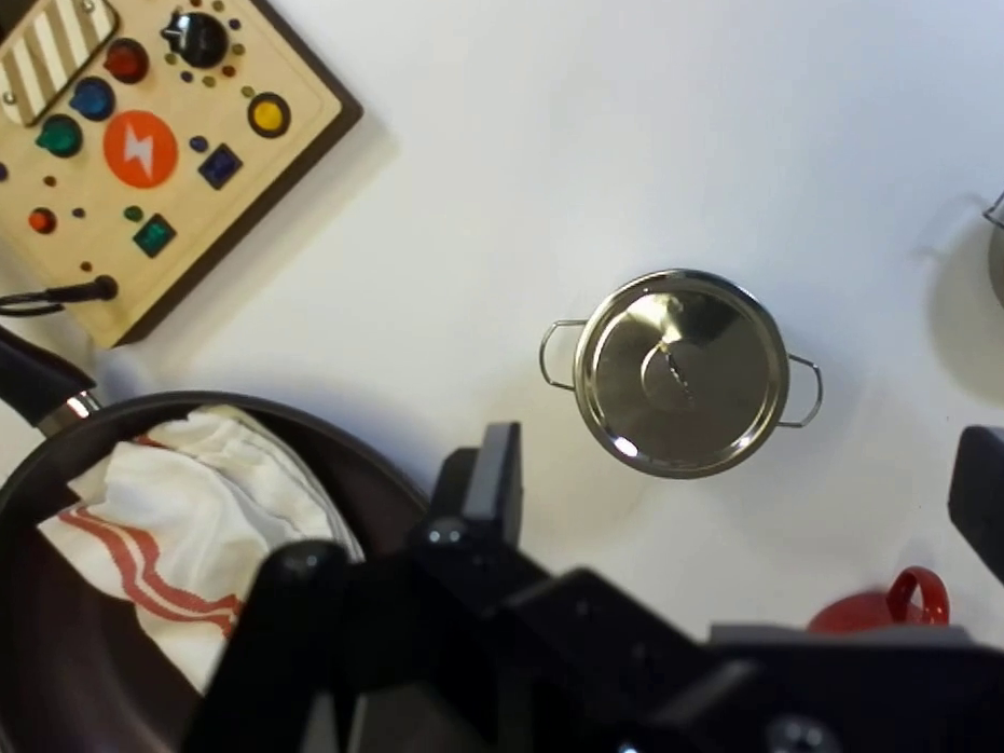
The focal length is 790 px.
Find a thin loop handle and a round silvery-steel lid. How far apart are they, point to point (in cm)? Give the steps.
Thin loop handle: pixel (807, 420), depth ≈ 43.0 cm
Round silvery-steel lid: pixel (683, 368), depth ≈ 36.2 cm
Offset in the image plane ≈ 8.1 cm
Depth offset = 43.0 − 36.2 = 6.8 cm
Total distance = √(offset in the image plane² + depth offset²) = √(8.1² + 6.8²) = 10.6 cm
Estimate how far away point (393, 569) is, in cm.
11.4
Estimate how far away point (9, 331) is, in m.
0.426
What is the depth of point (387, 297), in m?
0.446
